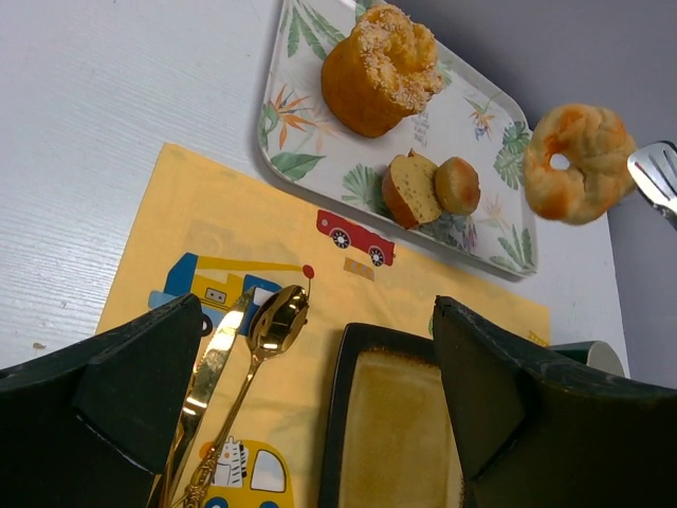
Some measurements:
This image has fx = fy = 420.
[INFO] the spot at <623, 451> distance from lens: 5.5 cm.
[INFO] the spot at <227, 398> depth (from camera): 32.2 cm.
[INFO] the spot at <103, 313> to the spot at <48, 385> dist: 24.7 cm.
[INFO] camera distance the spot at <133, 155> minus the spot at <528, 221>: -29.5 cm.
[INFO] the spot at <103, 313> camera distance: 28.9 cm.
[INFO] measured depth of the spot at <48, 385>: 7.0 cm.
